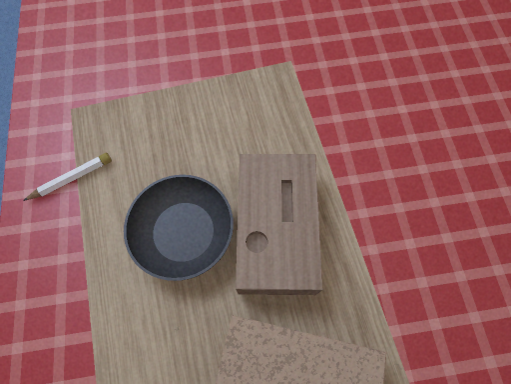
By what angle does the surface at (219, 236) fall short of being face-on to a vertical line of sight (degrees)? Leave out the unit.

38

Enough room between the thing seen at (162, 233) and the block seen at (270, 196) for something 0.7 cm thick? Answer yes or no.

no

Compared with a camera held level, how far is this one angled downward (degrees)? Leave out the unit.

69

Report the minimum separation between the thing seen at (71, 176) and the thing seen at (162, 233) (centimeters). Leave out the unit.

6.1

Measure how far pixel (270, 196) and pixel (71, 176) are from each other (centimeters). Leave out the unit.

19.4

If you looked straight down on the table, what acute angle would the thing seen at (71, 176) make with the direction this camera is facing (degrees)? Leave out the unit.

60

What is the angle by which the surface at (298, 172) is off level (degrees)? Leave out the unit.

0

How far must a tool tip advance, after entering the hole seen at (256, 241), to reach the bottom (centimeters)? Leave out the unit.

0.8

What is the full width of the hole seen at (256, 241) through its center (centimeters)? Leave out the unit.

1.8

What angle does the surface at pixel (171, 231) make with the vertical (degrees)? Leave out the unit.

90

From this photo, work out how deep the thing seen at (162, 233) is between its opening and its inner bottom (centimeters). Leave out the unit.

2.1

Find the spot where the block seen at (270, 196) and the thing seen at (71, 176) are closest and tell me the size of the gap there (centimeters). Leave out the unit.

12.9

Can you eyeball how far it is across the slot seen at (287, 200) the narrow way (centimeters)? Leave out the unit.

0.9

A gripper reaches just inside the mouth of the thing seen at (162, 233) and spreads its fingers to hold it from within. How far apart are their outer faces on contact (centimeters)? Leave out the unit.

8.9

